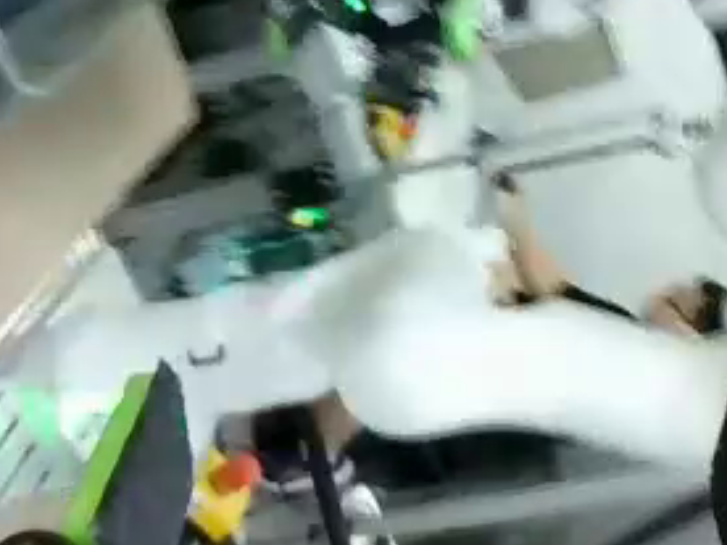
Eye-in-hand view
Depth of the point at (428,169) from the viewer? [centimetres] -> 218.1
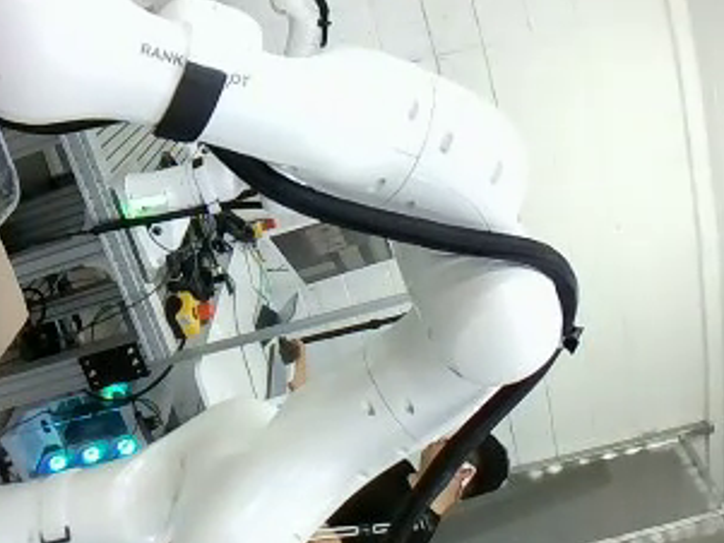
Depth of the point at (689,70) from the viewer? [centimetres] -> 329.3
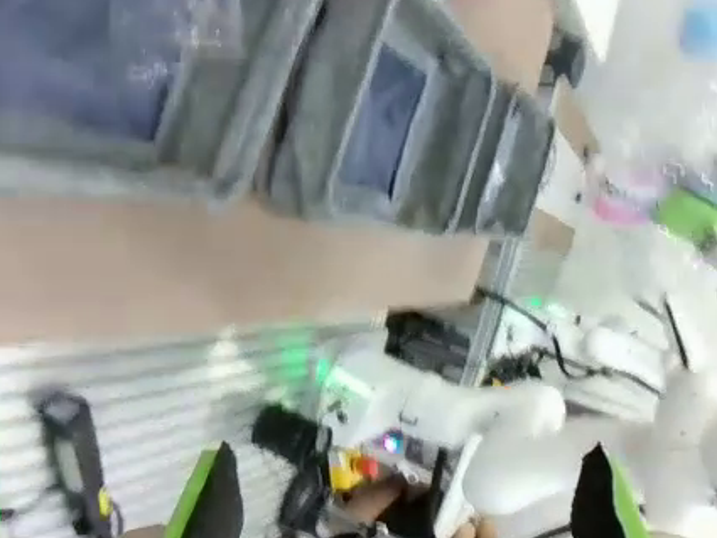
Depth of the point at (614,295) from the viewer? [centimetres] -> 314.7
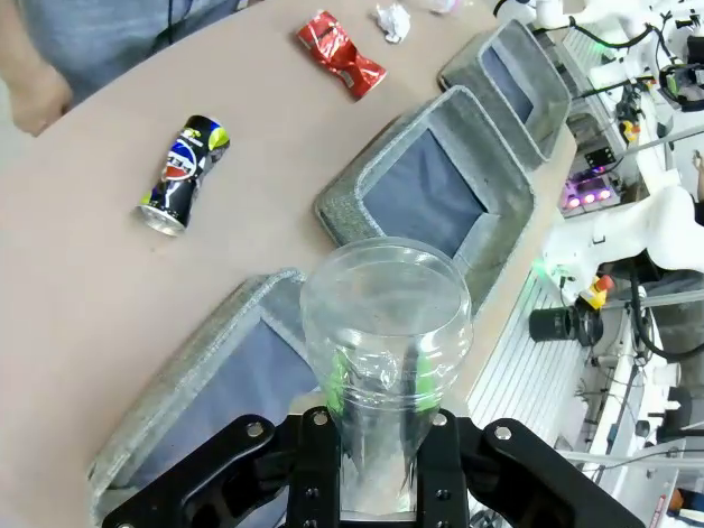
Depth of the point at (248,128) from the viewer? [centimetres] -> 42.9
